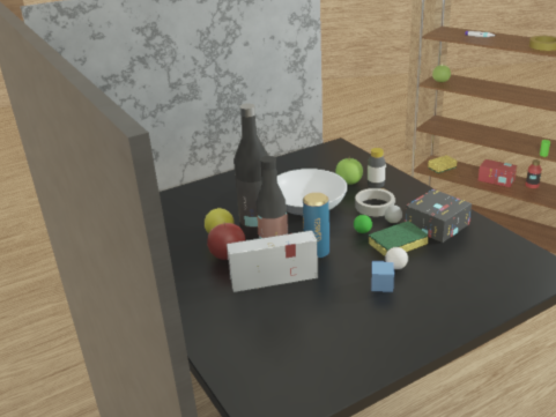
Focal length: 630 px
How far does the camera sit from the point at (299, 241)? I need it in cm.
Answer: 120
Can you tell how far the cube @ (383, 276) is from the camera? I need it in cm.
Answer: 118
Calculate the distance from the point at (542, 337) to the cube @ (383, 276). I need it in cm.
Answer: 111
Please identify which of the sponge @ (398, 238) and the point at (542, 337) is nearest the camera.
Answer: sponge @ (398, 238)
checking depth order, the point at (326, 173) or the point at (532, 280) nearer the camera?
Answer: point at (532, 280)
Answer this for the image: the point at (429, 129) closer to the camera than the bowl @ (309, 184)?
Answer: no
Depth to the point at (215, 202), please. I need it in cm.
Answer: 154
